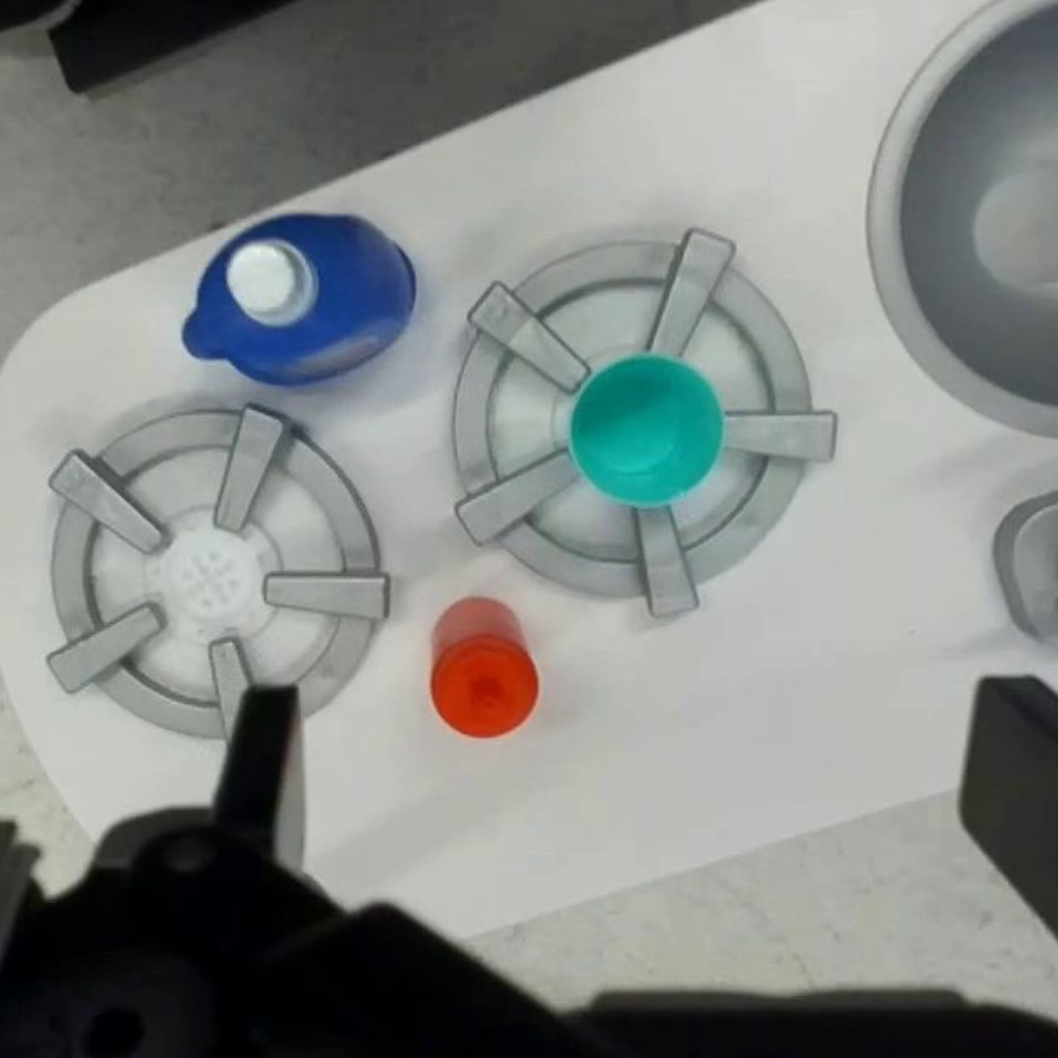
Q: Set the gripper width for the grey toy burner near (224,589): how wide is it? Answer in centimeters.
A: 13.2
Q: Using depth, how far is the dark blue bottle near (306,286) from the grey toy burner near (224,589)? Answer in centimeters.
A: 15.2
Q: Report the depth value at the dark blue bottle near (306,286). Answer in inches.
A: 14.2
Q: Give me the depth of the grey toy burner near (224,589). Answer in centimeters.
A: 47.7
